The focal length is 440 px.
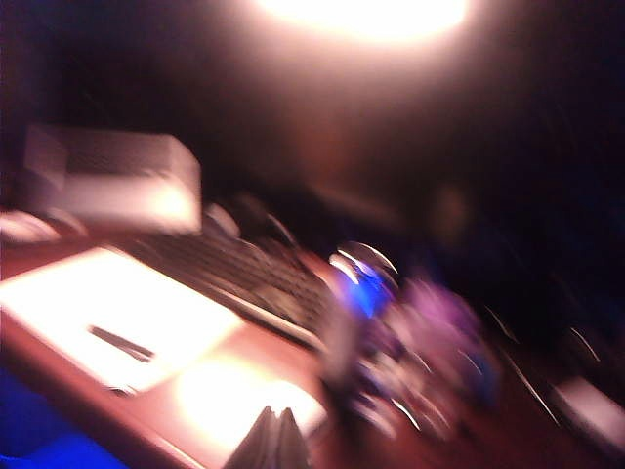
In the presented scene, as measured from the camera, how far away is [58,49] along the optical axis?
985mm

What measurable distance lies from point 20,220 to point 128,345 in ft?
1.372

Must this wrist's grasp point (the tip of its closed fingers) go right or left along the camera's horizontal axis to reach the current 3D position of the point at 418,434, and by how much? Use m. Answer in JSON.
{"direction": "right", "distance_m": 0.136}

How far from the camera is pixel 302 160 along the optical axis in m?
0.939

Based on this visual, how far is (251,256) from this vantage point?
2.759 feet

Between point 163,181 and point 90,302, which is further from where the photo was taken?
point 163,181

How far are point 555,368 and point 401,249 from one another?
1.196 feet

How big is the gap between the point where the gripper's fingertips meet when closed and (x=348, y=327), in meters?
0.510

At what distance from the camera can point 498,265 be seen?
1092 mm

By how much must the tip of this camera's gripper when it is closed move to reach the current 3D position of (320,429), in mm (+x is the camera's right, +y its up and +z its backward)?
(9, -204, -461)

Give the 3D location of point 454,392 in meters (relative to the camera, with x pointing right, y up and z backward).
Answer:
(0.200, -0.234, -0.666)

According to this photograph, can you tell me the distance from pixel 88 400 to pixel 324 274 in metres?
0.472

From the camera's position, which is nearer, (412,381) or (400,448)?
(400,448)

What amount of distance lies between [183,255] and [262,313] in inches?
8.27

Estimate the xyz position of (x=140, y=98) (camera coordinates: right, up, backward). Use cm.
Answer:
(-42.3, 32.1, -104.2)

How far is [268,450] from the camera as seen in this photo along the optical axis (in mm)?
78

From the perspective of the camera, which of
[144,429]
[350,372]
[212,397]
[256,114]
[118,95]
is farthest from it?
[118,95]

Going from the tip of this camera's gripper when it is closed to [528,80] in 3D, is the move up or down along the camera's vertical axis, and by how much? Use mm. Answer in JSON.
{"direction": "up", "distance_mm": 293}

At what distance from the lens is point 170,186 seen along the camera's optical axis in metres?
1.022

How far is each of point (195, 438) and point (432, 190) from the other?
0.579 meters

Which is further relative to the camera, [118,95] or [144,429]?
[118,95]

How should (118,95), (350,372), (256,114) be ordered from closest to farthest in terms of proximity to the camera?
(350,372) → (256,114) → (118,95)

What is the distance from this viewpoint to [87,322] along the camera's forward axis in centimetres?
63.8

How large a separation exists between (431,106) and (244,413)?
1.930ft

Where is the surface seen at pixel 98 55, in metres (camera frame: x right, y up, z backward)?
(-0.515, 0.417, -1.031)

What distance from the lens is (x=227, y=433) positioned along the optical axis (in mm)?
524

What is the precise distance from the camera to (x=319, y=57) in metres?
0.845
